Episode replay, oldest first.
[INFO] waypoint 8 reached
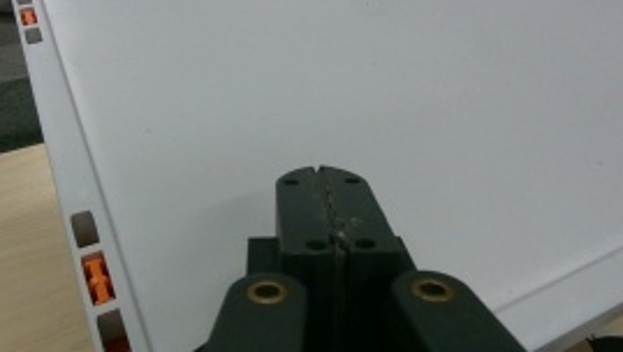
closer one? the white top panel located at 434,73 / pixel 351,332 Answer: Pixel 351,332.
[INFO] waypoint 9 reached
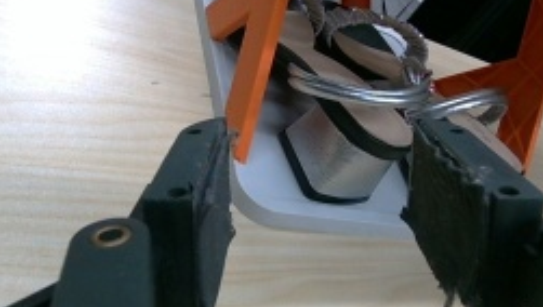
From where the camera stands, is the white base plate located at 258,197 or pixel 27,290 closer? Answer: Pixel 27,290.
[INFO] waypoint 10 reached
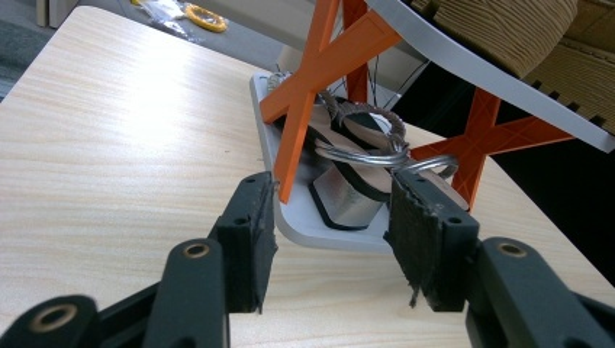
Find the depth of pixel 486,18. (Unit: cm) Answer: Around 15.3 centimetres.
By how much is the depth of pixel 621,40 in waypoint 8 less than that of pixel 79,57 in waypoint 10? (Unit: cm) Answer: 9.1 centimetres.
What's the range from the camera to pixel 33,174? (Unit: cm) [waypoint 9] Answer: Around 20.3 centimetres.
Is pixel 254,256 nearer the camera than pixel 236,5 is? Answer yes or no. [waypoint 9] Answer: Yes.
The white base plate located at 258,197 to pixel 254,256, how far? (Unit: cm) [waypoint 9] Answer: Around 3.0 centimetres.
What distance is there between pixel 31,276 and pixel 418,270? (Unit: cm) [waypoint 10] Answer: Around 17.6 centimetres.
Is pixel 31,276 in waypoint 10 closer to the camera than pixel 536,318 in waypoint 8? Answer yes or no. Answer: No.
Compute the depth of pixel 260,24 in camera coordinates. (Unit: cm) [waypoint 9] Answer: Around 25.1 centimetres.
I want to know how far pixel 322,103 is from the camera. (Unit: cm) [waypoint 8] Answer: Around 15.2 centimetres.
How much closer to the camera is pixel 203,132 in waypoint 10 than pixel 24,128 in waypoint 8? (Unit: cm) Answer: 96.5 centimetres.
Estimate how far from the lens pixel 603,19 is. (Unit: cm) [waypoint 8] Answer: Around 19.7 centimetres.
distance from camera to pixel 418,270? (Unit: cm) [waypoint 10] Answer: Around 8.2 centimetres.
